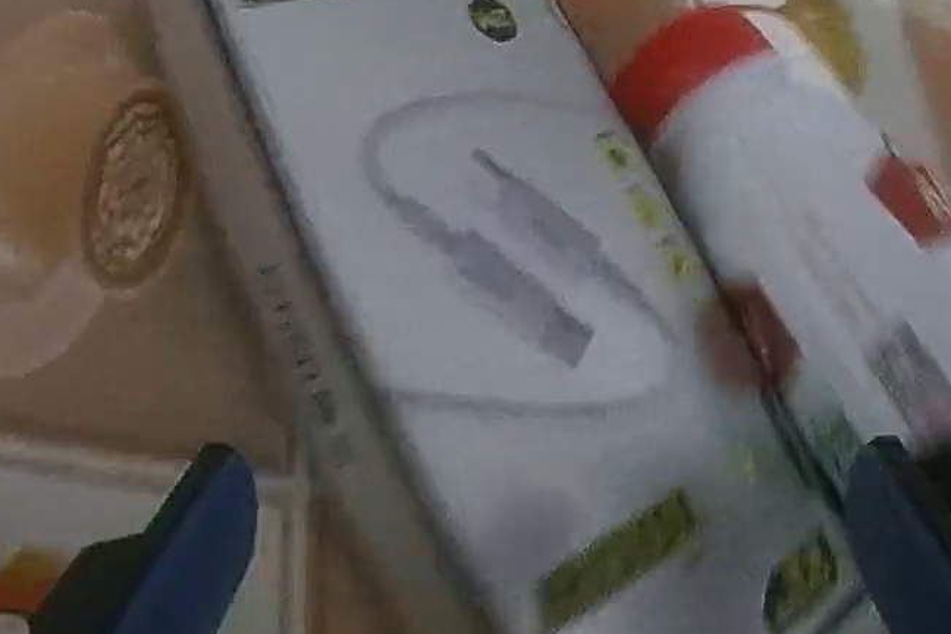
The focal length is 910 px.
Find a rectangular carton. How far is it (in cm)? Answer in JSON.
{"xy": [611, 570], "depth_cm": 13.9}
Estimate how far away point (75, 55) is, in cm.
16.1
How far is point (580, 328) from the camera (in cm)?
15.6
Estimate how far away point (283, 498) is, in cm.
15.0
